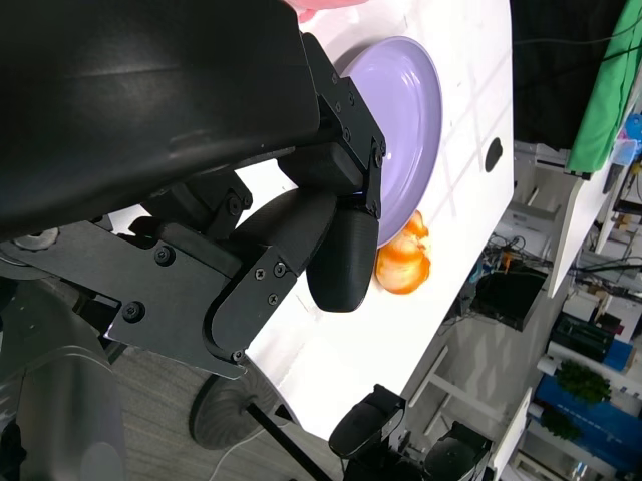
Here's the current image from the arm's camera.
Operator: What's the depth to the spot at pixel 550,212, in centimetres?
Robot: 129 centimetres.
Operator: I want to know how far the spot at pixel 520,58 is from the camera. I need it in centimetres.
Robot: 85 centimetres.
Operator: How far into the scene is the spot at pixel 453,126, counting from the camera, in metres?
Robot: 0.53 metres.
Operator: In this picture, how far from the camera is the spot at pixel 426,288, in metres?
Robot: 0.64 metres.
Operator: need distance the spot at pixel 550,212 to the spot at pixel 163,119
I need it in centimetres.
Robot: 144 centimetres.
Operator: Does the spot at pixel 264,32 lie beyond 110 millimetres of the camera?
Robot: No.
